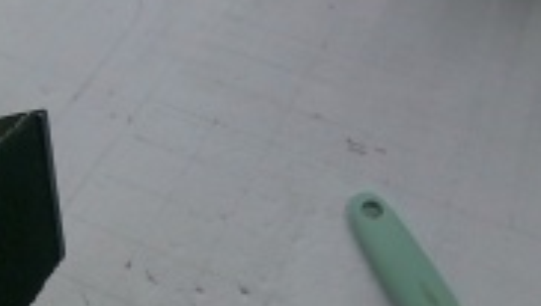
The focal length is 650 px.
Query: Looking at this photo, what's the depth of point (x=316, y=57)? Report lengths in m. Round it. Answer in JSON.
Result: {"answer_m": 0.28}
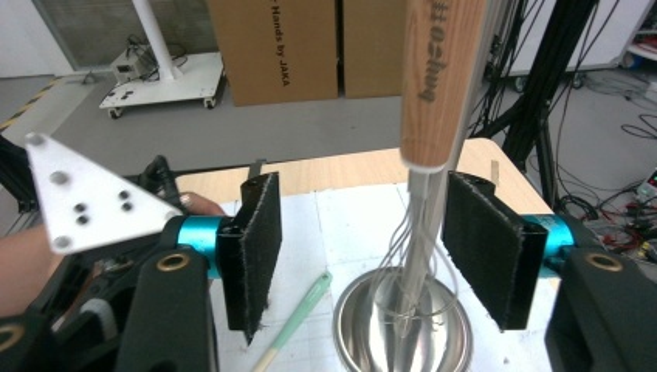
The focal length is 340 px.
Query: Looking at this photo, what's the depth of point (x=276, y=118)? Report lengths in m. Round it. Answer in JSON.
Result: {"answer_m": 1.85}
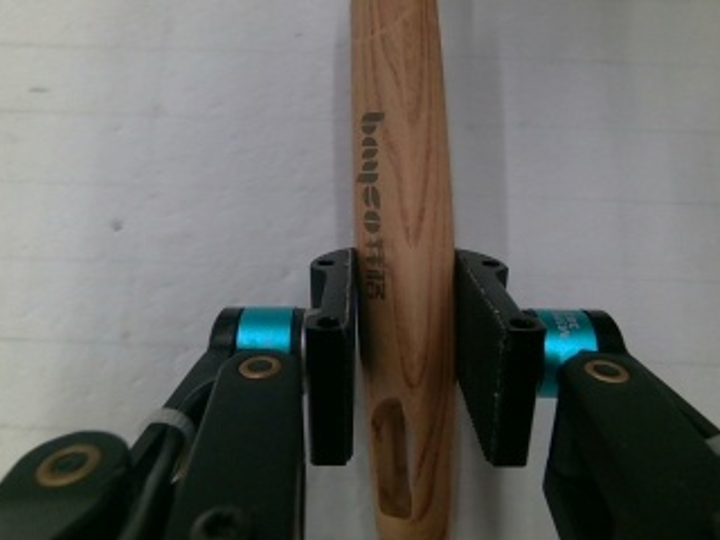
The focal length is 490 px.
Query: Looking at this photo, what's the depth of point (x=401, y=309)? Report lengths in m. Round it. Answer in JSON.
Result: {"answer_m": 0.08}
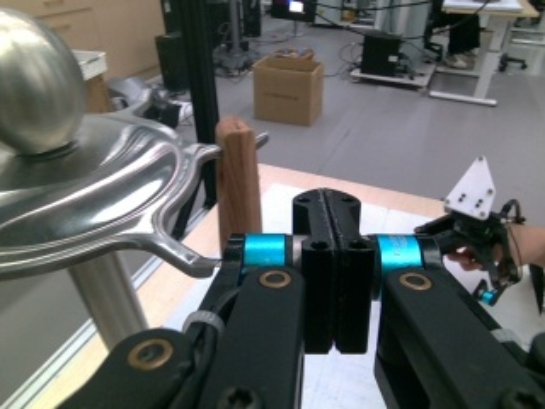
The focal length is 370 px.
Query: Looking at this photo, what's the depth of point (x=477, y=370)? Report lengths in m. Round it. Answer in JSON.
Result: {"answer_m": 0.05}
